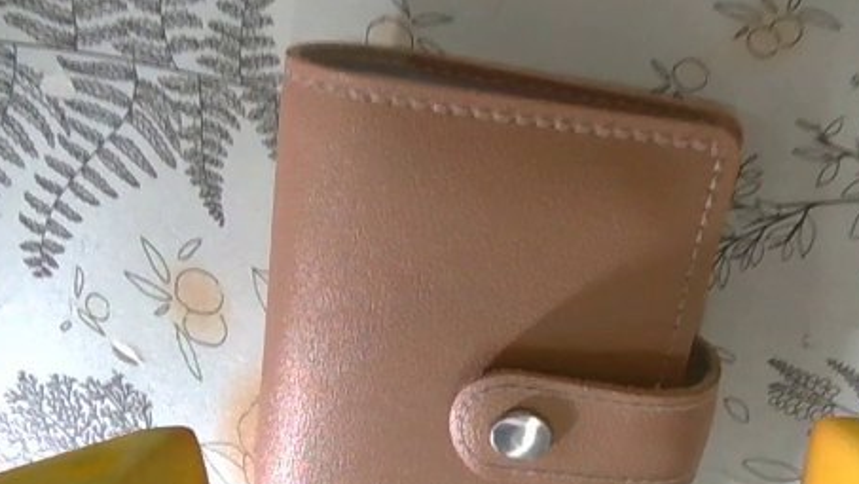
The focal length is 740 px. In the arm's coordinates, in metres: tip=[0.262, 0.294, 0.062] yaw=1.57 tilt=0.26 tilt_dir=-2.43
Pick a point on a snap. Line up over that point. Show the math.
Snap: at (520, 433)
Going straight down, the gripper lands at: (530, 368)
Offset right in the image ≈ -0.001 m
Offset up in the image ≈ -0.011 m
Image right, in the arm's axes = (cos(yaw), sin(yaw)) = (cos(1.57), sin(1.57)) = (0.001, 1.000)
Image up, in the arm's axes = (-sin(yaw), cos(yaw)) = (-1.000, 0.001)
Move = offset right × image right + offset up × image up = -0.001 × (0.001, 1.000) + (-0.011) × (-1.000, 0.001) = (0.011, -0.001) m
New position = tip + move = (0.262, 0.294) + (0.011, -0.001) = (0.273, 0.293) m
Distance to move = √(0.011² + (-0.001)²) = 0.011 m
Lined up to begin with (within 0.02 m)? 0.011 < 0.02, so yes
